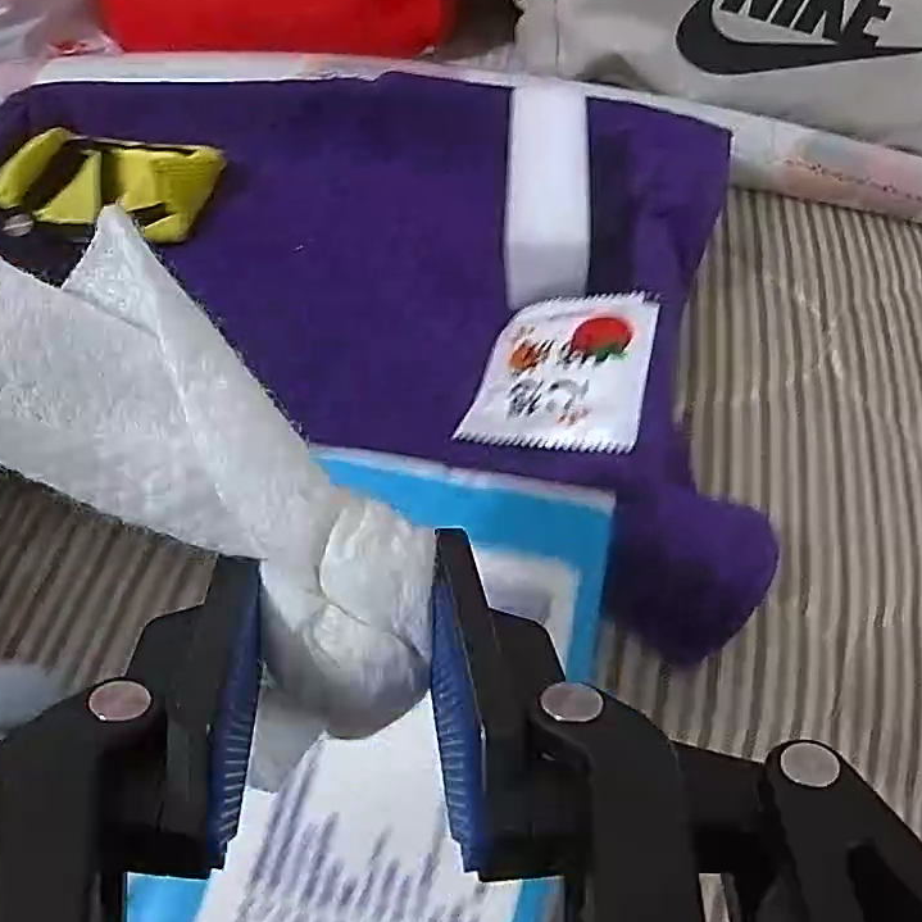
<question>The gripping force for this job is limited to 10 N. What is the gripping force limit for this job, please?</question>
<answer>10 N</answer>
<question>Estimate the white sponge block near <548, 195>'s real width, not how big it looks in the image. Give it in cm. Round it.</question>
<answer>3</answer>
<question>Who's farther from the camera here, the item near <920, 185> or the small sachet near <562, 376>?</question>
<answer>item near <920, 185></answer>
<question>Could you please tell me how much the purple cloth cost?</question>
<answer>I'm sorry, but the photo can't tell me what the purple cloth cost.</answer>
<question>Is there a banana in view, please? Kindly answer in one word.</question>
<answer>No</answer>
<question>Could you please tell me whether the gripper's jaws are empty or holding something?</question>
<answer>The jaws are holding something white and soft.</answer>
